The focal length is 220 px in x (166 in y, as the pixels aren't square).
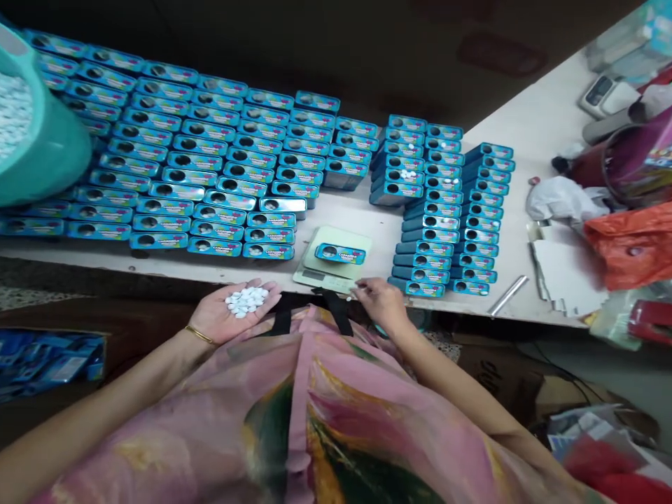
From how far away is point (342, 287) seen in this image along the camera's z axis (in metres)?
0.496

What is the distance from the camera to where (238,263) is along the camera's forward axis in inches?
18.96

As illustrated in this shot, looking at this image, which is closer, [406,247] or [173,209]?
[173,209]

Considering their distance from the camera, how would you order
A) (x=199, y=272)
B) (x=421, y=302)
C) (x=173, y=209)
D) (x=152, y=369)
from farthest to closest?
(x=421, y=302) → (x=199, y=272) → (x=173, y=209) → (x=152, y=369)

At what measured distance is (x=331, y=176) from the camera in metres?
0.460

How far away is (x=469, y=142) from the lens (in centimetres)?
93.2

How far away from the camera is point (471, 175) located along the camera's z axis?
0.460 metres

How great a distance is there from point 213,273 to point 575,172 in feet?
3.268

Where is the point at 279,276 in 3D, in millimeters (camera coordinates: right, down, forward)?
(-121, 70, 482)

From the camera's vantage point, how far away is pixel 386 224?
0.527 meters

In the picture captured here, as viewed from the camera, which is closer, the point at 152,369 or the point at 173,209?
the point at 152,369

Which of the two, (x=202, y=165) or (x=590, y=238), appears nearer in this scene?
(x=202, y=165)

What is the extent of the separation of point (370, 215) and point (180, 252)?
1.401ft

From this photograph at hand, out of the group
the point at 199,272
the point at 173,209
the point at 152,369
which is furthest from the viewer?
the point at 199,272

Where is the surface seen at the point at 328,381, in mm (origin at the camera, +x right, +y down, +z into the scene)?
(-6, 132, 172)

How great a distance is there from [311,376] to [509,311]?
0.653 metres

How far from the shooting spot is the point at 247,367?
0.183 metres

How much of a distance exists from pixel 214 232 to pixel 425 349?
411 millimetres

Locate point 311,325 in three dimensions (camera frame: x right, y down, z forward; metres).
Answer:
(-0.032, 0.130, 0.301)

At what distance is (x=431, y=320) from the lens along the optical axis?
1.194 m

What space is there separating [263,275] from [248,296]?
0.158 m

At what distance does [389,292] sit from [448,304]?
0.293 metres

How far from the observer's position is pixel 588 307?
61.0 centimetres
